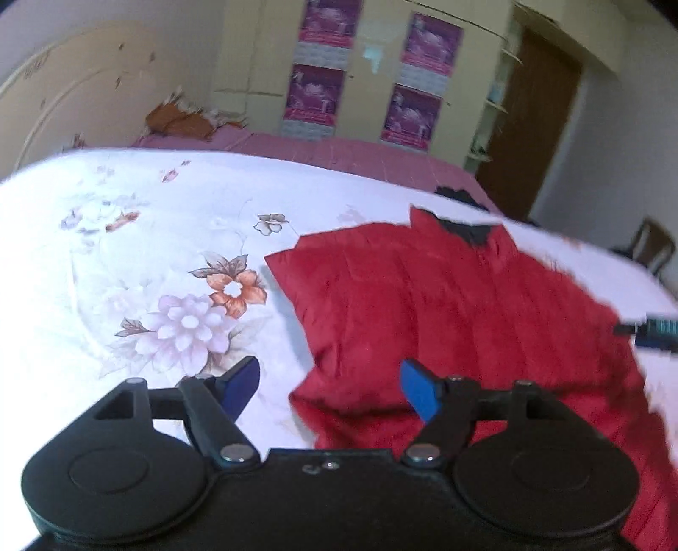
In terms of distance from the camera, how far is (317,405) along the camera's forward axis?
0.585 feet

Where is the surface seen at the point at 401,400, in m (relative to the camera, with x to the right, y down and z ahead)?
(0.041, 0.068, 0.180)

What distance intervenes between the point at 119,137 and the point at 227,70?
1197 mm

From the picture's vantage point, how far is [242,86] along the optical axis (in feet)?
6.120

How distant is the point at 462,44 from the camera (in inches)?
63.09

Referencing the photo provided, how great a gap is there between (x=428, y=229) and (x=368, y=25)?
6.847ft

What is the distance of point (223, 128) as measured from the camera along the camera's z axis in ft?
5.096

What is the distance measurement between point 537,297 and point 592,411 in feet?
0.541

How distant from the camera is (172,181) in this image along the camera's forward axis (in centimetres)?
38.6

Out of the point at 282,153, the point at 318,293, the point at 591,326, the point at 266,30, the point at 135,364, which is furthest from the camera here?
the point at 266,30

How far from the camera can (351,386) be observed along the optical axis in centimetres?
18.0

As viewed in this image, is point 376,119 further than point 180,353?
Yes

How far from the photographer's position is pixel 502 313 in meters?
0.293

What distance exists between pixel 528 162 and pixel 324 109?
2.063 metres

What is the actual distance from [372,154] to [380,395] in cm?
160.3

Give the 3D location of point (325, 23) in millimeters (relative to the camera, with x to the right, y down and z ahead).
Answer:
(-49, -1781, 1575)

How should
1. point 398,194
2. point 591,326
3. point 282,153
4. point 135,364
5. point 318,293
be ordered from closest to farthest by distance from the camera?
point 135,364 → point 318,293 → point 591,326 → point 398,194 → point 282,153

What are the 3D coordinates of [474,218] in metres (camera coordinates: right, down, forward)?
(0.251, -0.124, 0.514)

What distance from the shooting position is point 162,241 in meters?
0.289

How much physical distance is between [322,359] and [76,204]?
0.383 meters

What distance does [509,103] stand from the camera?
218.1 centimetres
